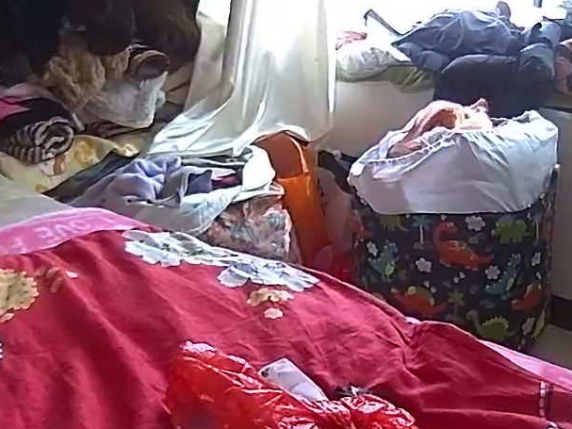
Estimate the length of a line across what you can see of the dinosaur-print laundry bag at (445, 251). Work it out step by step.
Physical size: about 49.4 cm
Edge pixels: (353, 246), (551, 258)
Size in pixels = sqrt((551 - 353)^2 + (258 - 246)^2) = 198 px
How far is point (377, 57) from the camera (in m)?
1.77
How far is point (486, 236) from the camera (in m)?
1.26
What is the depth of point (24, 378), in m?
0.40
